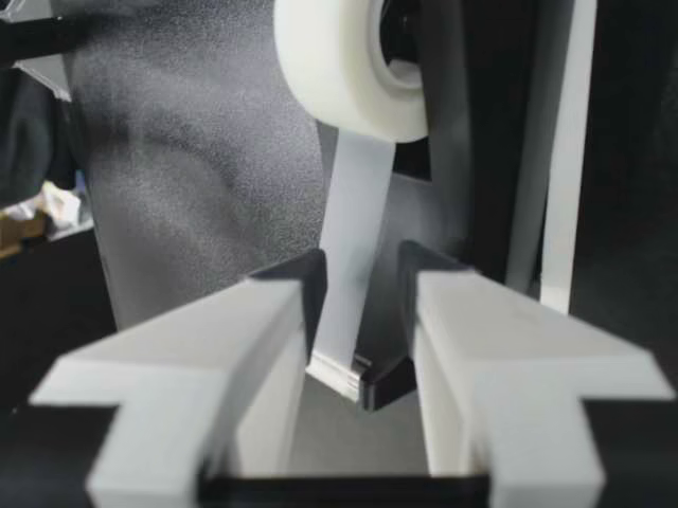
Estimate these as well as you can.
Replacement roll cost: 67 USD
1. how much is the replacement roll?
67 USD
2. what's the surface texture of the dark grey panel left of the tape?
fine grainy speckle
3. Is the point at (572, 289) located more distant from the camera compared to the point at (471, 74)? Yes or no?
Yes
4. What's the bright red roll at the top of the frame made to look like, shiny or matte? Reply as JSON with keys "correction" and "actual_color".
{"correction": "the roll at the top is not red", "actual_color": "white"}
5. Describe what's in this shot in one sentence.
A gripper with pale, blocky fingers is positioned around a strip of tape hanging from a roll, against mostly dark surfaces.
